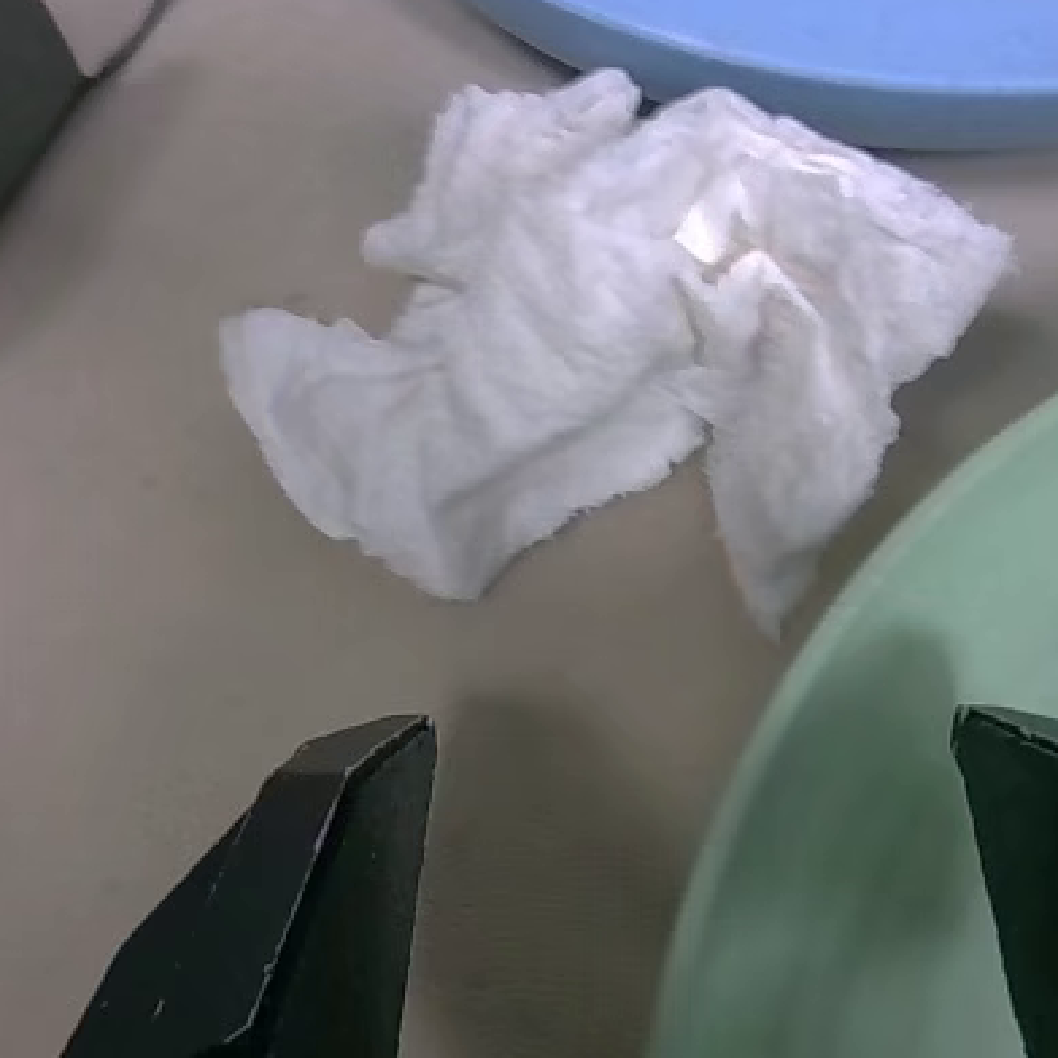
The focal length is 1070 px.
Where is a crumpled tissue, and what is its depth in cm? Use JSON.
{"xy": [608, 346], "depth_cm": 10.5}
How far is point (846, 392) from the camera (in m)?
0.105
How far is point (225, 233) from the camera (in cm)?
14.1
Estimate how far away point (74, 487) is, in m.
0.128
